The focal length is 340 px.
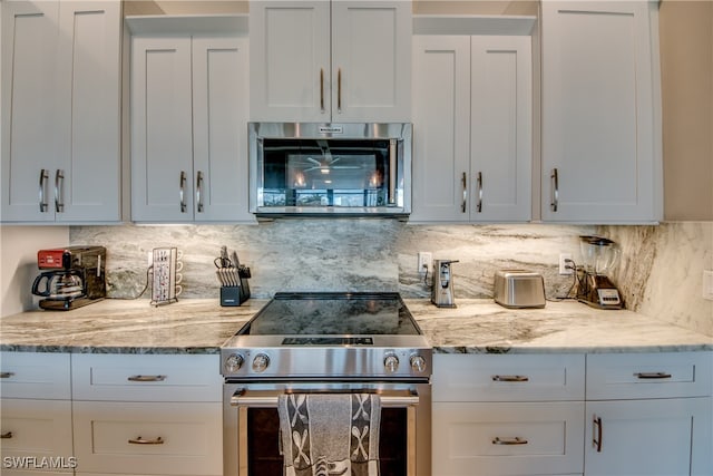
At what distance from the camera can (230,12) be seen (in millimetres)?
1966

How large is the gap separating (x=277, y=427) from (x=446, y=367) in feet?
2.22

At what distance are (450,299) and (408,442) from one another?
2.49ft

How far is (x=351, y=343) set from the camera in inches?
50.1

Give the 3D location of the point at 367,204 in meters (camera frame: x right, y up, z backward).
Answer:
(0.05, 0.15, -1.54)

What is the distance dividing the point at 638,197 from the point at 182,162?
2.16 metres

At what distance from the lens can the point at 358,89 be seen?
157 centimetres

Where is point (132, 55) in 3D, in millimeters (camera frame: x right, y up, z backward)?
(-1082, 880, -1627)

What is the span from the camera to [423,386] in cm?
125

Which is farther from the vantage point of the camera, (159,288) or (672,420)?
(159,288)

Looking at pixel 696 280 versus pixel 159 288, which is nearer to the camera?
pixel 696 280

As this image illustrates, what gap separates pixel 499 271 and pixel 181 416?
5.46 feet

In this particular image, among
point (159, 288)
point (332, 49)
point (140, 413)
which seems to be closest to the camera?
point (140, 413)

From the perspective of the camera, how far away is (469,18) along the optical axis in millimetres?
1567

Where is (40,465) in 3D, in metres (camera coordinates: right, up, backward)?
(-1.21, -0.87, -1.30)

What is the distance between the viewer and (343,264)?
1.99 m

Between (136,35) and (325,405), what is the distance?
1.88m

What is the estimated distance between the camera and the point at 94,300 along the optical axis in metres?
1.89

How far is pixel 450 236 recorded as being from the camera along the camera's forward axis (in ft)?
6.48

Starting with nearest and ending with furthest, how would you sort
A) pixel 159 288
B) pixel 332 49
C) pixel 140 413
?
pixel 140 413
pixel 332 49
pixel 159 288

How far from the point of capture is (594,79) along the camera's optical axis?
1580 mm

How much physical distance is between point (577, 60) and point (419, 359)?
5.06ft
